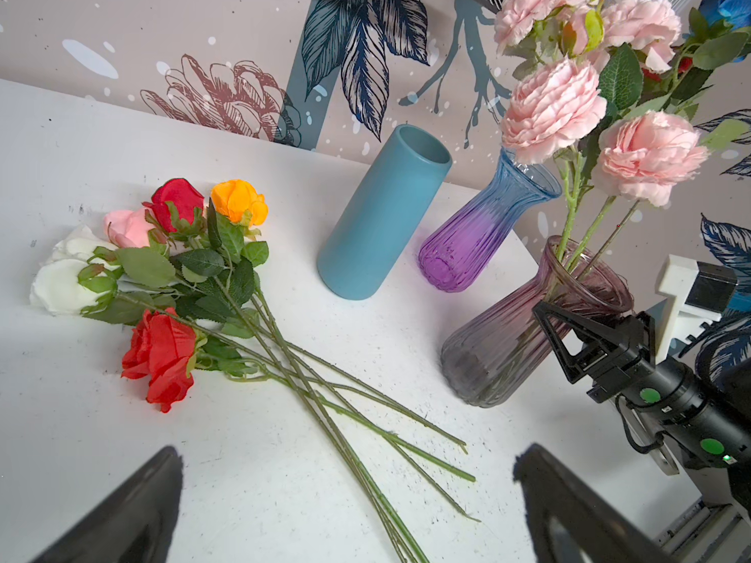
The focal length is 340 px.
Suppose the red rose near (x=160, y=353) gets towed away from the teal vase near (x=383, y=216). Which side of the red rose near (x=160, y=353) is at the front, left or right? left
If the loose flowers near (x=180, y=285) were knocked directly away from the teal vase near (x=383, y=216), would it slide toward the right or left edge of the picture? left
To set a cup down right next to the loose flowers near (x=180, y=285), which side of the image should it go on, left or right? left
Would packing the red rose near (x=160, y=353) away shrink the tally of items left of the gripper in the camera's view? yes
